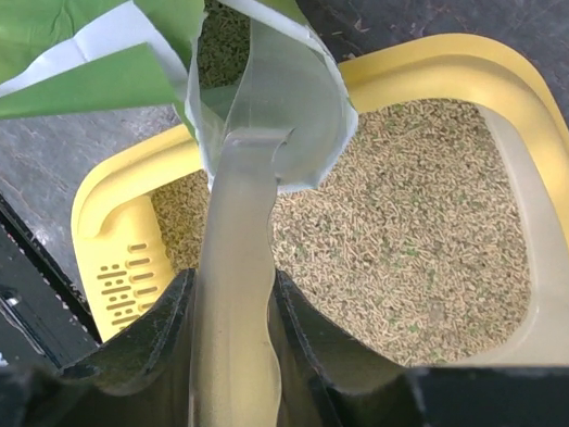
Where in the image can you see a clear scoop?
(274,95)

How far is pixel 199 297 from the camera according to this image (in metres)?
0.131

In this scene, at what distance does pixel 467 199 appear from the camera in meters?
0.386

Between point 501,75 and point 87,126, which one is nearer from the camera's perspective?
point 501,75

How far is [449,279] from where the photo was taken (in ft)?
1.309

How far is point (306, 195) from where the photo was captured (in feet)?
1.318

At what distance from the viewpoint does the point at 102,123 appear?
434mm

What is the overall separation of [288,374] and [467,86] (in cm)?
19.3

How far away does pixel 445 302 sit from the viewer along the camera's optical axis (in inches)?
15.85

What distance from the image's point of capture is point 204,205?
16.58 inches

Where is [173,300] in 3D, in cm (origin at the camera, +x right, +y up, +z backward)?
(-2.7, -2.1, -11.1)

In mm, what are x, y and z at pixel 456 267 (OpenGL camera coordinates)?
(140, -45, -396)

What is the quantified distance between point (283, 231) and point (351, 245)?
0.189 feet

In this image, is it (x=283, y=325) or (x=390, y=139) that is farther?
(x=390, y=139)

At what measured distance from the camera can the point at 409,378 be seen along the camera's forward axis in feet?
0.120

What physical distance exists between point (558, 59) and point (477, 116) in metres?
0.070

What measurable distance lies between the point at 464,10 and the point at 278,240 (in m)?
0.231

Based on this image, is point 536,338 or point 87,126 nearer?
point 536,338
